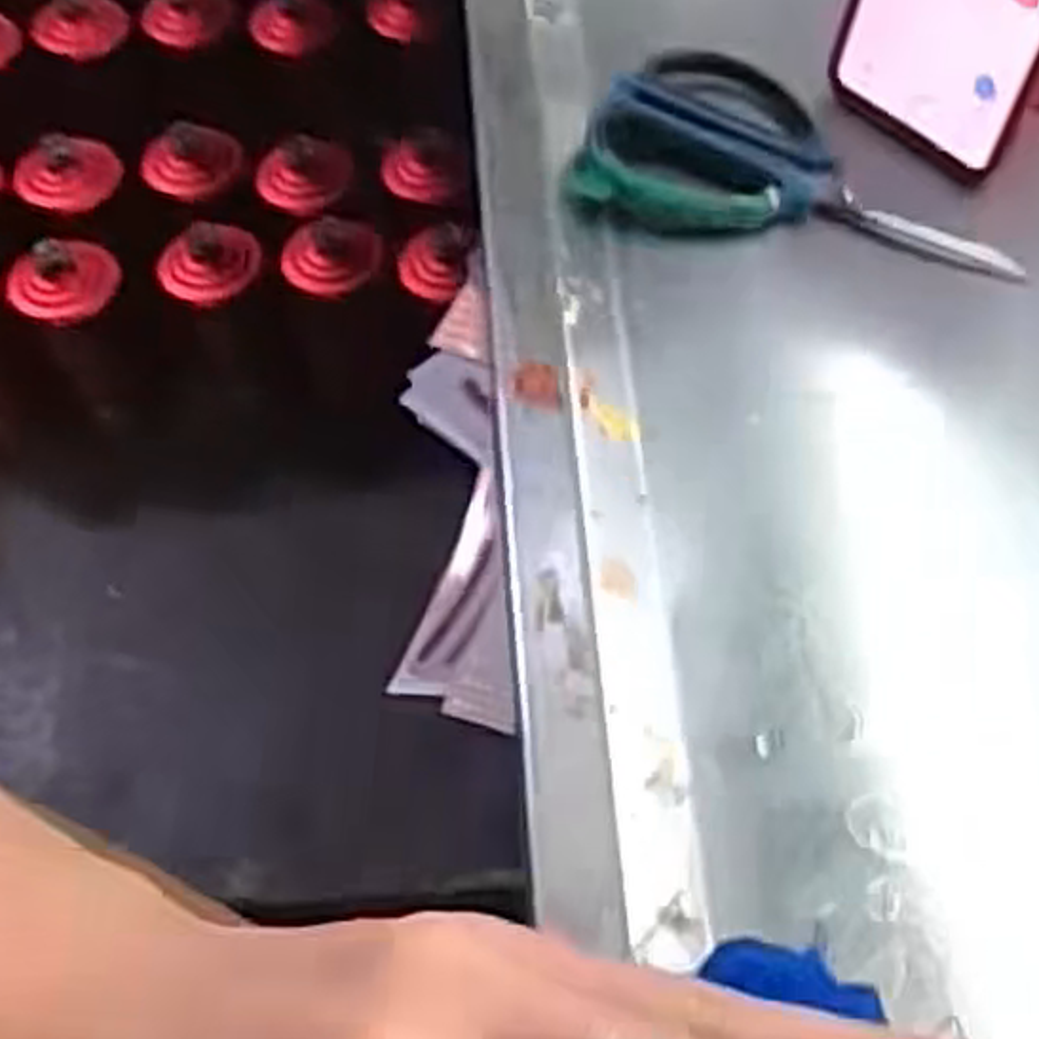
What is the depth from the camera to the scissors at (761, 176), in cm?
49.1
